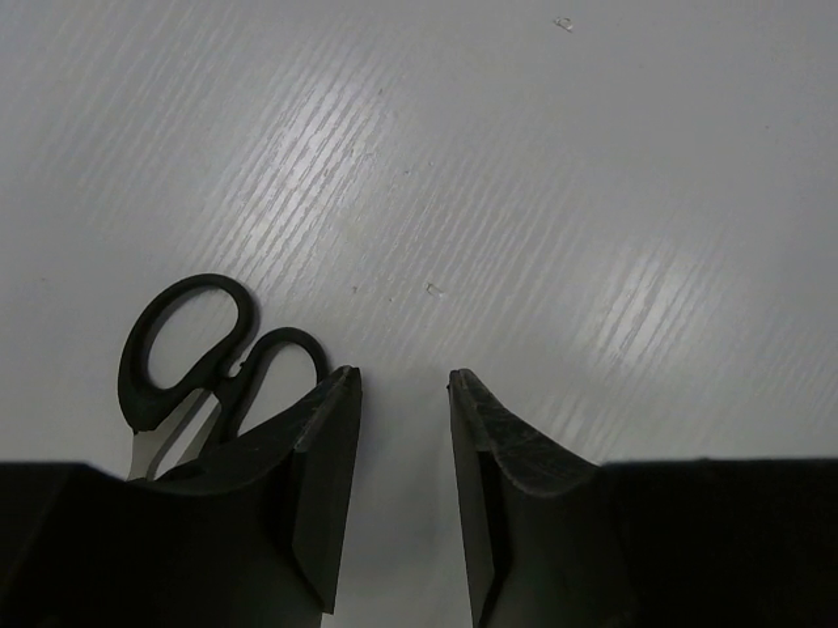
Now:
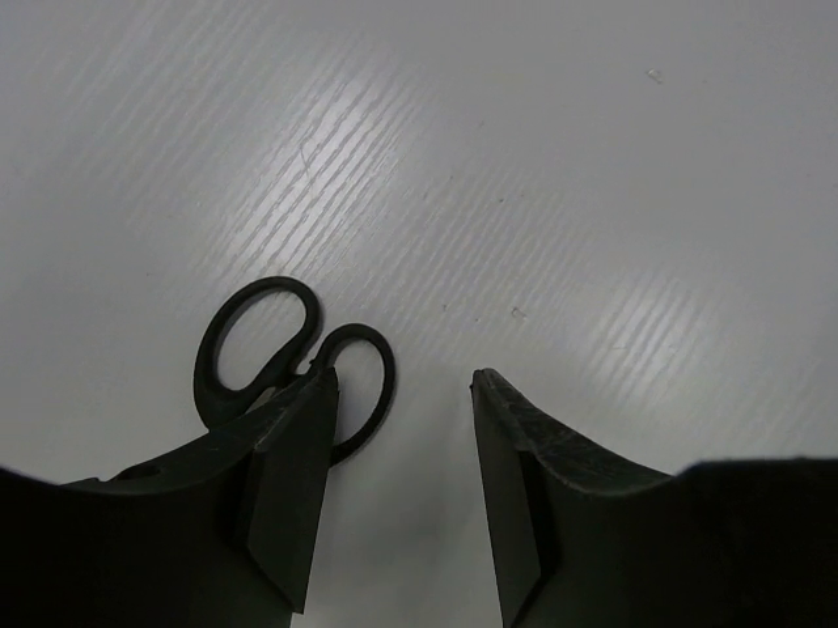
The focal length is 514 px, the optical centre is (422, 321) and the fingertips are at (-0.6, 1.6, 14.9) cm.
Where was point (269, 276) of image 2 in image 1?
[202, 273]
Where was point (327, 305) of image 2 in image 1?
[261, 304]
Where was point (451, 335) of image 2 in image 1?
[365, 317]
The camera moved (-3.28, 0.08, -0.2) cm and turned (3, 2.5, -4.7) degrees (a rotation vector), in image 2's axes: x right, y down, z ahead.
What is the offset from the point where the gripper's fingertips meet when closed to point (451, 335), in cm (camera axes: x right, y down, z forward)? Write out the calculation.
Match in image 1: (365, 317)
Lens distortion: small
Corrected for the turn = (365, 317) rotated by (-3, -2.5, 4.7) degrees = (342, 338)
Shift in x = 342 - 451 = -109 px
Pixels from centre = 342 - 422 = -80 px
Depth = (focal length * move right - pixels from centre * move ahead) / shift = (514 * (-3.28) - (-80) * (-0.2)) / (-109) = (-1685.92 - 16) / (-109) = -1701.92 / (-109) = 15.6 cm
Right of the camera = (x - centre x) * depth / focal length = (451 - 422) * 15.6 / 514 = 0.9 cm
Down from the camera = (y - centre y) * depth / focal length = (335 - 321) * 15.6 / 514 = 0.4 cm
Offset = (right, down, depth) - fingertips = (0.9, 0.4, 15.6) - (-0.6, 1.6, 14.9) = (1.5, -1.2, 0.7) cm
Between the fingers? maybe
